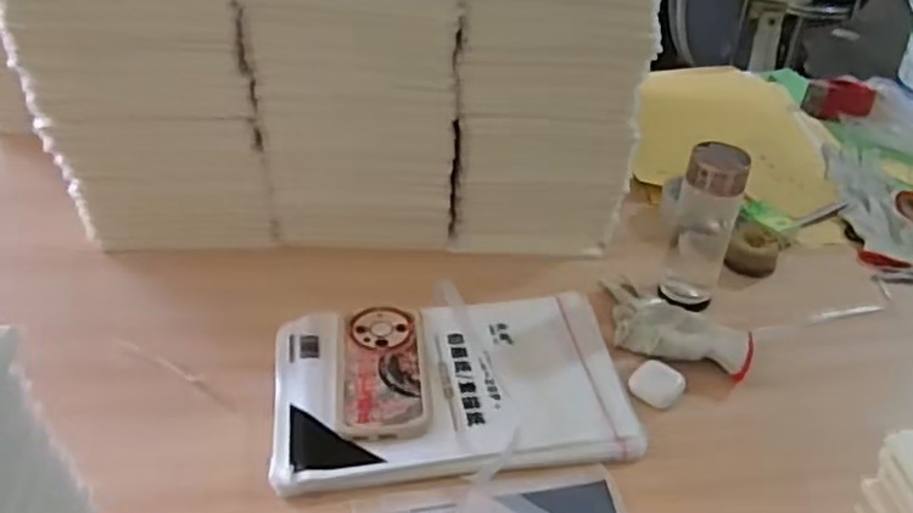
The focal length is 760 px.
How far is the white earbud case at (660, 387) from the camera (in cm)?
77.6
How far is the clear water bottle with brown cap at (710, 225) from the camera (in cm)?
86.1
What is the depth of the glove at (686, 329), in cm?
83.8
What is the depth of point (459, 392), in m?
0.728
